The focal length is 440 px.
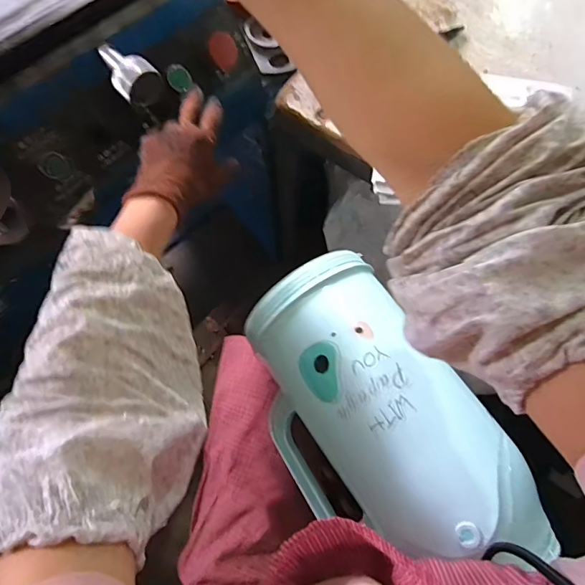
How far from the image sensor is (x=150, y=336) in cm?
32.4

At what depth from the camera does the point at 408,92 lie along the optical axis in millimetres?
205

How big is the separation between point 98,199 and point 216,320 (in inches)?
21.47

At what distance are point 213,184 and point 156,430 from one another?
0.27 metres

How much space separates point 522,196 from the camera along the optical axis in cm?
18.4

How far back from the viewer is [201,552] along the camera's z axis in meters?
0.47

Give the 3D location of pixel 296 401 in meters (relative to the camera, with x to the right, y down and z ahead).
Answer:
(0.004, 0.109, 0.439)

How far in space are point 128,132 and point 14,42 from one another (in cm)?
13.5

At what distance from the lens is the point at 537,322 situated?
0.17m

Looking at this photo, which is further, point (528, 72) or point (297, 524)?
point (528, 72)

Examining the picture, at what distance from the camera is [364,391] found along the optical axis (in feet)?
1.25

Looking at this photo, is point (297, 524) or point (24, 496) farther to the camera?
point (297, 524)

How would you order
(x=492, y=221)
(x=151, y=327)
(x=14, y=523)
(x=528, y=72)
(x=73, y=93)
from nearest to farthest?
(x=492, y=221) → (x=14, y=523) → (x=151, y=327) → (x=73, y=93) → (x=528, y=72)

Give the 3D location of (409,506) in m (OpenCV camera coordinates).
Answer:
(0.096, 0.174, 0.359)

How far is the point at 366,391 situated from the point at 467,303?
207 millimetres

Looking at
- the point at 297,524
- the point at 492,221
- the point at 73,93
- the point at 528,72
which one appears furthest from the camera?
the point at 528,72

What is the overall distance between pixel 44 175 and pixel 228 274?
831mm

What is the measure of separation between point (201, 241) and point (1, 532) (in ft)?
3.53

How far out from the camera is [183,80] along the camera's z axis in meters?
0.55

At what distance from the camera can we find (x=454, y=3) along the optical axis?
0.69 metres

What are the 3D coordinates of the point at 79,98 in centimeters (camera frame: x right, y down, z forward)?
(-24.1, -22.0, 50.0)

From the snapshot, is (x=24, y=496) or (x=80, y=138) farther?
(x=80, y=138)

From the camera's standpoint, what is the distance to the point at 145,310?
33.2cm
